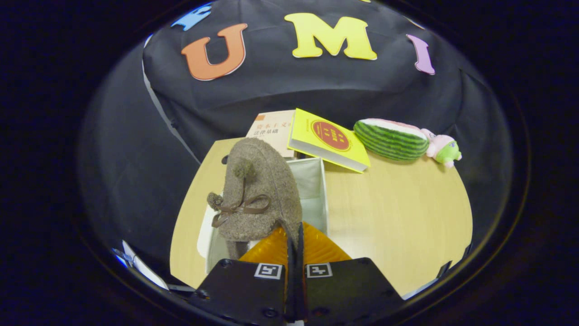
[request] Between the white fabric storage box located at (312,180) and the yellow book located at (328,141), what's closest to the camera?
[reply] white fabric storage box
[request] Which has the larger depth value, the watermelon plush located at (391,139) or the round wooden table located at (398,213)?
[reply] watermelon plush
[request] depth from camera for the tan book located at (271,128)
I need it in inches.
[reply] 18.4
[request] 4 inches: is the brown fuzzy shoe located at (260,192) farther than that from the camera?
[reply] Yep
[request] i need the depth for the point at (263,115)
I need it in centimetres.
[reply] 55.4
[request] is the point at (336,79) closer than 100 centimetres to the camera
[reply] Yep
